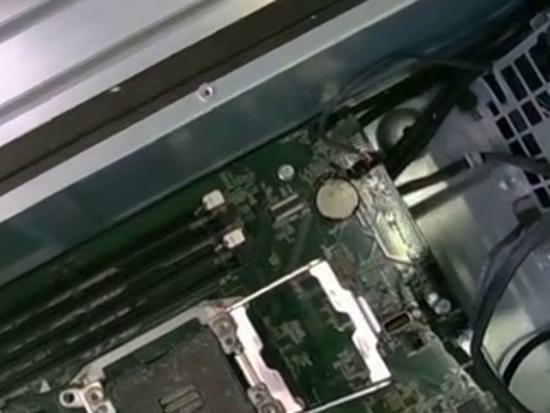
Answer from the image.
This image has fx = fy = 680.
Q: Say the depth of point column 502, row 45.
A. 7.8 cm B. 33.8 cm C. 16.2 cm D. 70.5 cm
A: B. 33.8 cm
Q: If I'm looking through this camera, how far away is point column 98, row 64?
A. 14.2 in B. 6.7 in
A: A. 14.2 in
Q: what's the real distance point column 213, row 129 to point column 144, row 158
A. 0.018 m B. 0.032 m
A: B. 0.032 m
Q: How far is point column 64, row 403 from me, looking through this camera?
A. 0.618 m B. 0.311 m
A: B. 0.311 m
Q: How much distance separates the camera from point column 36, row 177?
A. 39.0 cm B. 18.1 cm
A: B. 18.1 cm
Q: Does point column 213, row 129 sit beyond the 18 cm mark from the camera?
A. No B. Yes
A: B. Yes
